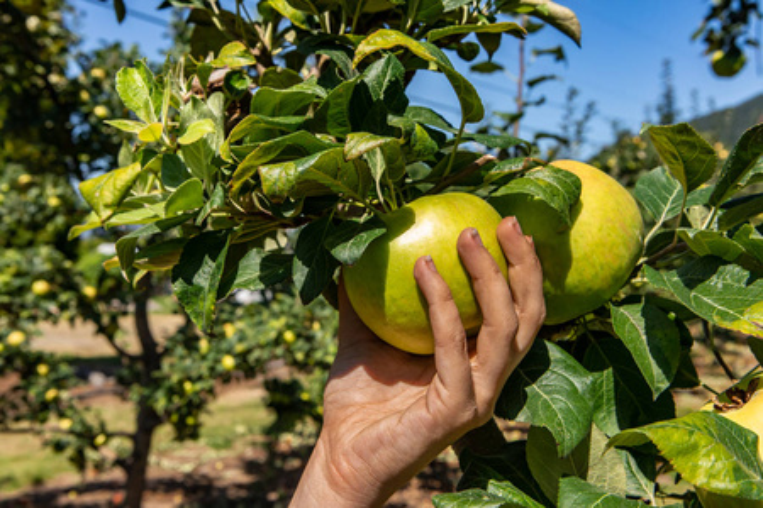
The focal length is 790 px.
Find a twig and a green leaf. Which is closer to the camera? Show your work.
Twig: at (716, 351), depth ≈ 47.9 cm
Green leaf: at (431, 56), depth ≈ 38.0 cm
Compare the depths: 38.0 < 47.9
Closer: green leaf
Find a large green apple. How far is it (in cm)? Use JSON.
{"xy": [399, 258], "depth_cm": 42.4}
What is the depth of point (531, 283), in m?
0.421
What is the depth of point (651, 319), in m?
0.433
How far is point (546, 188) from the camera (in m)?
0.416
